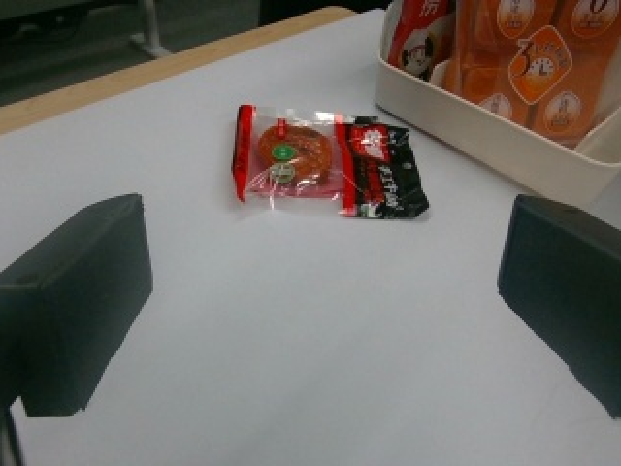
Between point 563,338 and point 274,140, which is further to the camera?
point 274,140

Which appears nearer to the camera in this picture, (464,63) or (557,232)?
(557,232)

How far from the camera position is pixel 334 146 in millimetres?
348

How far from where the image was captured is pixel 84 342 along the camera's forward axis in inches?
2.73

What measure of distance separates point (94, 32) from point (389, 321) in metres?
2.128

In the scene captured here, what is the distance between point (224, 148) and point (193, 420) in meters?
0.224

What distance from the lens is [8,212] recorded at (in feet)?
0.932

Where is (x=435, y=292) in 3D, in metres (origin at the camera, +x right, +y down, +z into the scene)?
(0.083, 0.039, 0.282)

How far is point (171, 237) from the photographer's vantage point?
0.286 m

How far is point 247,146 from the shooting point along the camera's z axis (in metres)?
0.338

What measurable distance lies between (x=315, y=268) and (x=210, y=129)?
175 millimetres

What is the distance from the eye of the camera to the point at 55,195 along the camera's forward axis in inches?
11.82

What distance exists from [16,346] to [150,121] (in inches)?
13.65

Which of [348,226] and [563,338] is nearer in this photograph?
[563,338]

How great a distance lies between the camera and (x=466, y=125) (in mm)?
362

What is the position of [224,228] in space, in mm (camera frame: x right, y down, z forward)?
(-61, -3, 297)

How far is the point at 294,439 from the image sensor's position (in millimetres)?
209
